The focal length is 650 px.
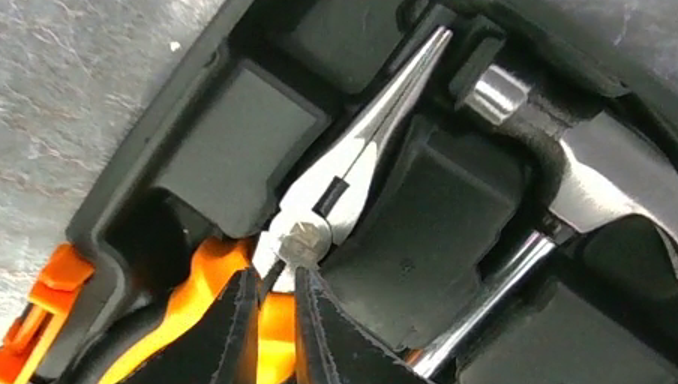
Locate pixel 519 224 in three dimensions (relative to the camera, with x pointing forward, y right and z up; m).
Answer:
(0.157, 0.042, -0.008)

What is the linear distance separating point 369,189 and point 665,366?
7.7cm

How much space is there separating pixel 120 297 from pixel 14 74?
75mm

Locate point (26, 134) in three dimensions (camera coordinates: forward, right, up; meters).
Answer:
(0.184, -0.093, 0.017)

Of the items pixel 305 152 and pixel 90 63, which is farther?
pixel 90 63

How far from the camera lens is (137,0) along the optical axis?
6.69 inches

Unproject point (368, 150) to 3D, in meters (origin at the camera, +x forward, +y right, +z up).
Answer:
(0.149, 0.006, 0.009)

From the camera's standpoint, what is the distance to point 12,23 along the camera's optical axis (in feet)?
0.575

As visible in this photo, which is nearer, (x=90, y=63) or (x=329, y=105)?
(x=329, y=105)

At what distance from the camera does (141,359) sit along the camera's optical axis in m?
0.167

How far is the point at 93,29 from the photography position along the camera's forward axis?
0.173 meters

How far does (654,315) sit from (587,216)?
34mm

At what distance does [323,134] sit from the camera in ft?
0.490

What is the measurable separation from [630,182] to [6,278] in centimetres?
18.1

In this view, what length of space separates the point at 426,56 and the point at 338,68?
2.5 cm

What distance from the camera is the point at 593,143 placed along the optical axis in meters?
0.144

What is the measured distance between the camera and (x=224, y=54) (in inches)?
5.62

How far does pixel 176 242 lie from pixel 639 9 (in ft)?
0.416

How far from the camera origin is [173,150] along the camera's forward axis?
151 millimetres

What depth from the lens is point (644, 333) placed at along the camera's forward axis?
0.156 meters
